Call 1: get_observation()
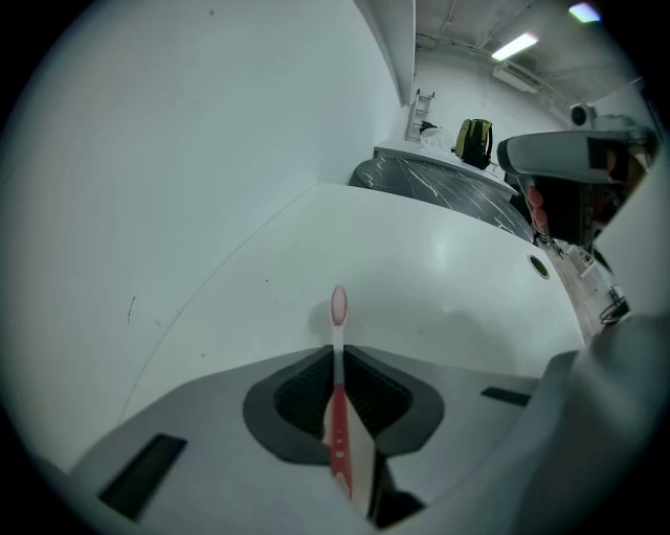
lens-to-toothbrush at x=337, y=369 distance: 4 inches
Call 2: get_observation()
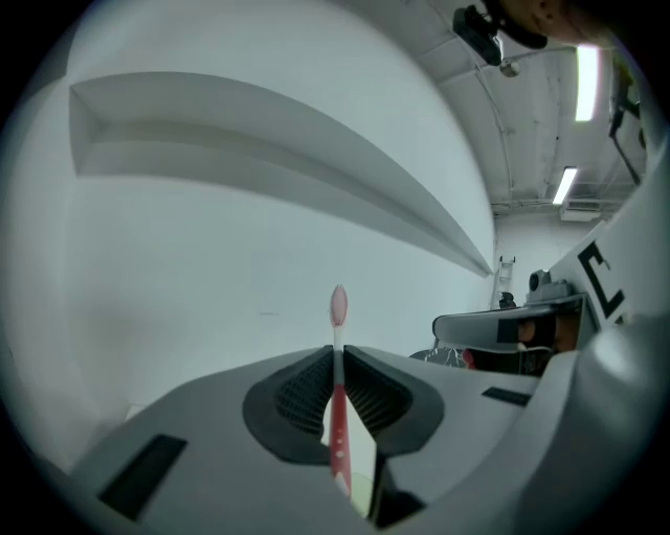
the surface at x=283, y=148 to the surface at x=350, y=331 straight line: 23 inches
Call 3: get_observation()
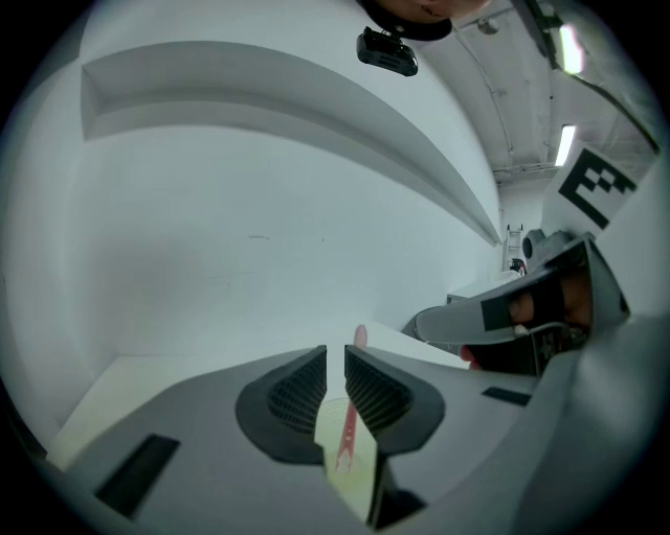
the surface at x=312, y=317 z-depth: 17 inches
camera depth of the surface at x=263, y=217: 14 inches
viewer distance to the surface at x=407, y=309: 27 inches
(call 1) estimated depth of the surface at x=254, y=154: 6 inches
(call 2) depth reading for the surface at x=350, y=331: 21 inches
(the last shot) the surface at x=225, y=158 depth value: 11 inches
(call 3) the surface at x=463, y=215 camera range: 41 inches
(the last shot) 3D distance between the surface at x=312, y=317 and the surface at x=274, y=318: 4 inches
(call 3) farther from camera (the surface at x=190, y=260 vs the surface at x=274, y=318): the surface at x=274, y=318
